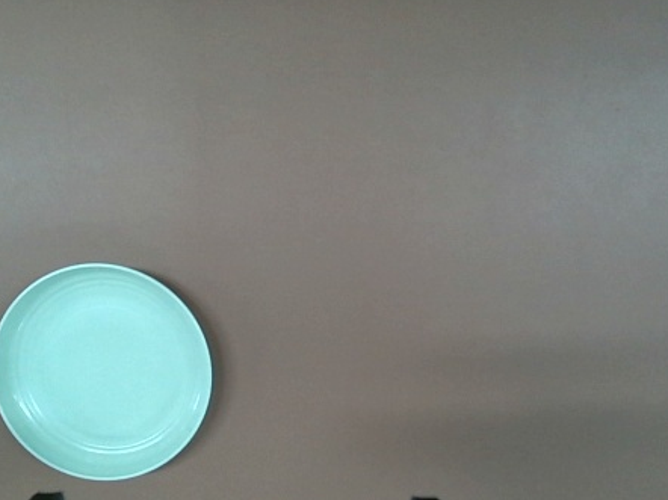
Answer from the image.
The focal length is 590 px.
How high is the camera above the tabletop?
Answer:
Approximately 534 mm.
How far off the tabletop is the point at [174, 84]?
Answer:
Approximately 0 mm.
